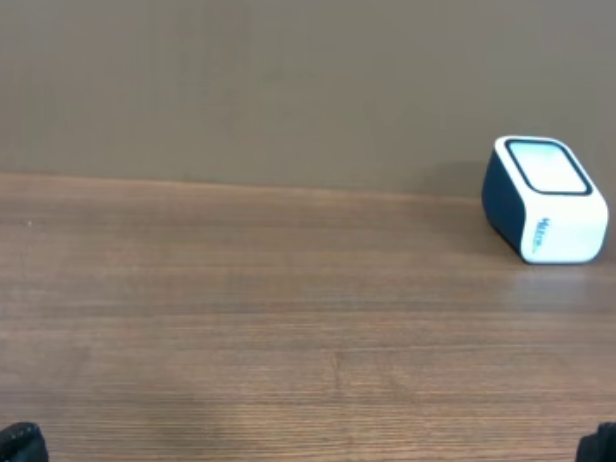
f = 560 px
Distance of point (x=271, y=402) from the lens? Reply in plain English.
The camera sees point (x=271, y=402) at a depth of 13.7 in.
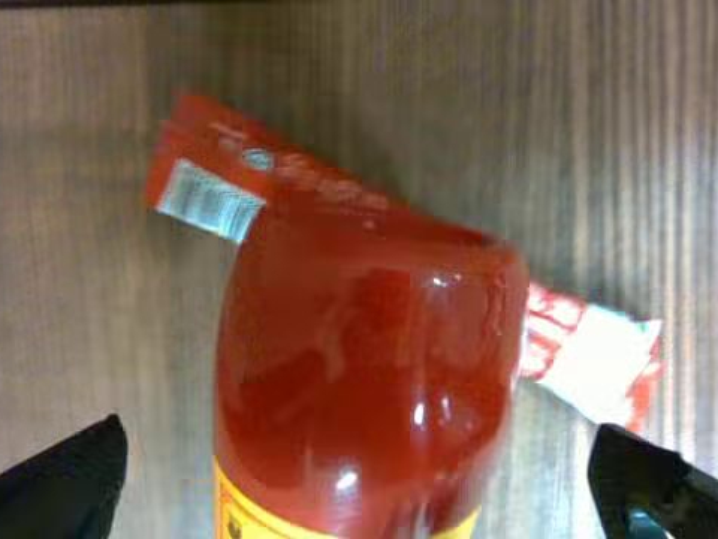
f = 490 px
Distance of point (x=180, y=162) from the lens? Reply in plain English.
The camera sees point (x=180, y=162) at a depth of 4.9 in.
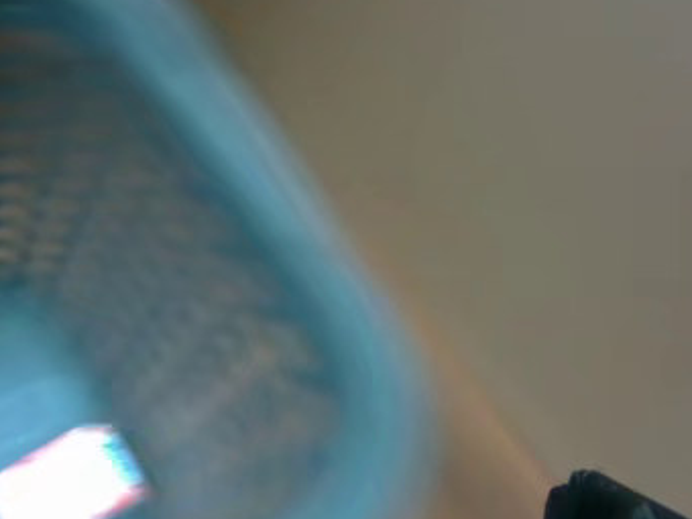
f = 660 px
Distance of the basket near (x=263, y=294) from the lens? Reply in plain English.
The camera sees the basket near (x=263, y=294) at a depth of 11.3 in.
